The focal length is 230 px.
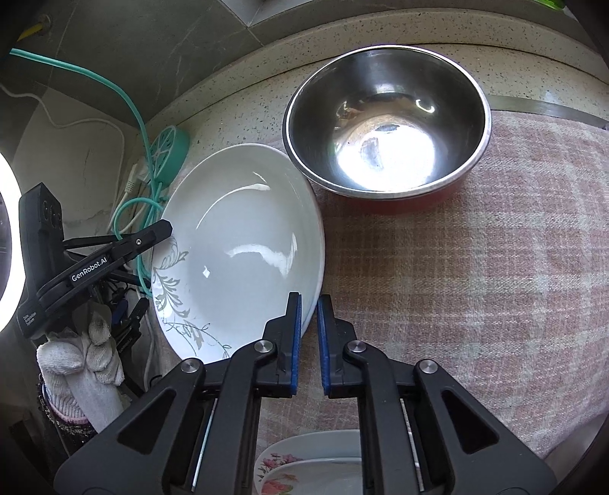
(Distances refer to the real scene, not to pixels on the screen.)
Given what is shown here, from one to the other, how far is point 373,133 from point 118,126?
1.708 ft

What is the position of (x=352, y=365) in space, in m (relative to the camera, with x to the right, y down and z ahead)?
(0.017, 0.044, 0.074)

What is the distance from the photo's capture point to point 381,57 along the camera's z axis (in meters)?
0.110

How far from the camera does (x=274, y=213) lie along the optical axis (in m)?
0.176

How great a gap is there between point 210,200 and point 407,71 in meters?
0.193

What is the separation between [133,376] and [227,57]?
52.1 centimetres

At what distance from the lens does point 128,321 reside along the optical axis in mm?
260

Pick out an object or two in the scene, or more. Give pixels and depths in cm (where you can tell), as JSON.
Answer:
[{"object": "flowered plate", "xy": [304, 472]}, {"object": "pink checked cloth", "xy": [475, 267], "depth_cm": 11.2}]

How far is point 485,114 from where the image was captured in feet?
0.239

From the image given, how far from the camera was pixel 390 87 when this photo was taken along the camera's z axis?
0.404 ft

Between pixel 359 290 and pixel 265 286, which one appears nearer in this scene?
pixel 359 290

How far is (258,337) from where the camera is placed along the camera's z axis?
0.524ft

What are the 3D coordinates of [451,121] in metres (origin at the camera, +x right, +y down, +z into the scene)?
(0.084, -0.069, 0.104)

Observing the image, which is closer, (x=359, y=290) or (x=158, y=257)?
(x=359, y=290)

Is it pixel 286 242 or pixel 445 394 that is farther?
pixel 286 242

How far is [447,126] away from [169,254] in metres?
0.255

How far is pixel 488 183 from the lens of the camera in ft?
0.374

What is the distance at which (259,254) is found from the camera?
177mm
